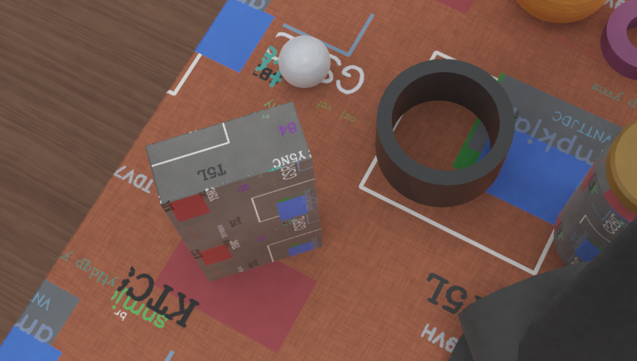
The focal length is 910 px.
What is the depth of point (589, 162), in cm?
67.6
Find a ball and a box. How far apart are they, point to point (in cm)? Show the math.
Ball: at (304, 62), depth ≈ 67.3 cm
Box: at (240, 190), depth ≈ 51.0 cm
Gap across the image ≈ 9.9 cm
Depth gap = 67.3 - 51.0 = 16.3 cm
Total distance = √(gap across the image² + depth gap²) = √(9.9² + 16.3²) = 19.1 cm
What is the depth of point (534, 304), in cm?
49.2
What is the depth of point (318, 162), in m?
0.685
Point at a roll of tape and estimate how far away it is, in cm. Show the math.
Pixel: (457, 90)
Opposite edges: (438, 206), (451, 59)
Span in the image = √((451 - 438)² + (206 - 59)²) = 148 px
True span ≈ 10.7 cm
Depth = focal length · true span / span in the image = 910 · 10.7 / 148 = 65.8 cm
